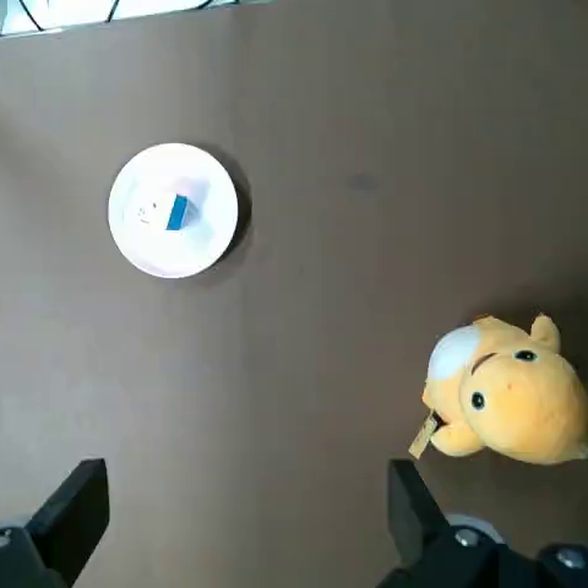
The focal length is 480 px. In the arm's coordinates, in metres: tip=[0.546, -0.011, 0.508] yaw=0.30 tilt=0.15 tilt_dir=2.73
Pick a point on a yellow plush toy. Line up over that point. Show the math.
Yellow plush toy: at (501, 392)
Going straight down, the gripper lands at: (315, 328)
Error right in the image ≈ 0.177 m
Error up in the image ≈ -0.039 m
Image right, in the arm's axes = (cos(yaw), sin(yaw)) = (cos(0.30), sin(0.30)) = (0.955, 0.296)
Image up, in the arm's axes = (-sin(yaw), cos(yaw)) = (-0.296, 0.955)
Move = error right × image right + error up × image up = 0.177 × (0.955, 0.296) + (-0.039) × (-0.296, 0.955) = (0.181, 0.015) m
Goal = tip + move = (0.546, -0.011) + (0.181, 0.015) = (0.727, 0.004) m
Length of the move = √(0.181² + 0.015²) = 0.182 m
Already lined up (within 0.02 m)? 0.182 ≥ 0.02, so no
